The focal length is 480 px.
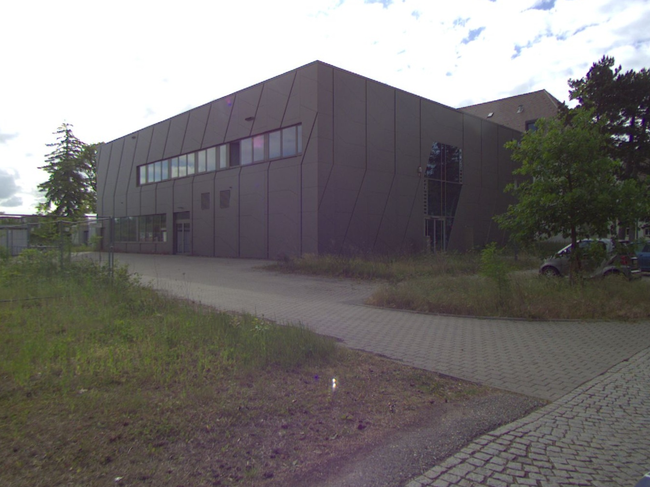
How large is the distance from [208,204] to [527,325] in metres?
25.3

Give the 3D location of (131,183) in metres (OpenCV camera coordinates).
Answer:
(-16.33, -4.87, 39.13)

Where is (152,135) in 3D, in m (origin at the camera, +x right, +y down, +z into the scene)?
(-13.59, -8.18, 36.55)

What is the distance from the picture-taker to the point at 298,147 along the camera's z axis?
2911cm

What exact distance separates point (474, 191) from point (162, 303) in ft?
102

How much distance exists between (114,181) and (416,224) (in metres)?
27.1

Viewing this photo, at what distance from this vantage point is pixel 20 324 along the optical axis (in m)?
7.48

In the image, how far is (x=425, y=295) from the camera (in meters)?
10.4

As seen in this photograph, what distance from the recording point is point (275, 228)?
2660 centimetres

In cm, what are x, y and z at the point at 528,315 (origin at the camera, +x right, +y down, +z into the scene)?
(385, 133, 979)

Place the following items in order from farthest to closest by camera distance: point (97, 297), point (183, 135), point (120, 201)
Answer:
point (120, 201)
point (183, 135)
point (97, 297)

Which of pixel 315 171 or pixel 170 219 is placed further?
pixel 170 219

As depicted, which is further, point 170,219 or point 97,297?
point 170,219

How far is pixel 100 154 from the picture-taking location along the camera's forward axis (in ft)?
144

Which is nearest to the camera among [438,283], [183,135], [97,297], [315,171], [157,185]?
[97,297]

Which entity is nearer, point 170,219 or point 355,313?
point 355,313

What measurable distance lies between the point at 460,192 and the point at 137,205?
25044mm

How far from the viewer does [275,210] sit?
26.6 metres

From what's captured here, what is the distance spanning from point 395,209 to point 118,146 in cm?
2599

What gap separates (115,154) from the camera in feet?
135

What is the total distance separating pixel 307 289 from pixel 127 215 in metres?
32.0

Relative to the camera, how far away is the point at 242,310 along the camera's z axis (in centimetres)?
936

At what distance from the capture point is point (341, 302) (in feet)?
35.6
